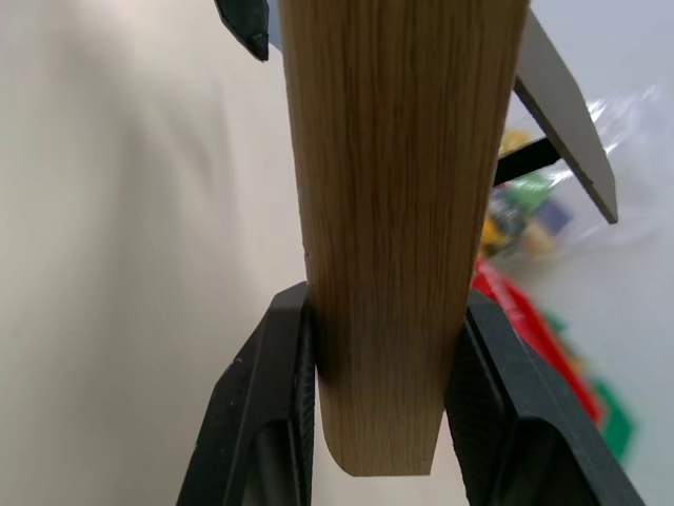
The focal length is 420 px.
The camera sees the surface at [514, 62] at a depth of 2.2 inches.
In this image, the depth of the surface at [312, 348] is roughly 3.1 inches.
Taking depth into account, the surface at [334, 316] and the surface at [455, 224] are 1.0 inches apart.
The surface at [462, 386] has a depth from the camera of 2.9 inches.
The distance from the camera to the surface at [424, 358] is 3.1 inches.
The distance between the lens and the surface at [370, 327] is 2.9 inches.
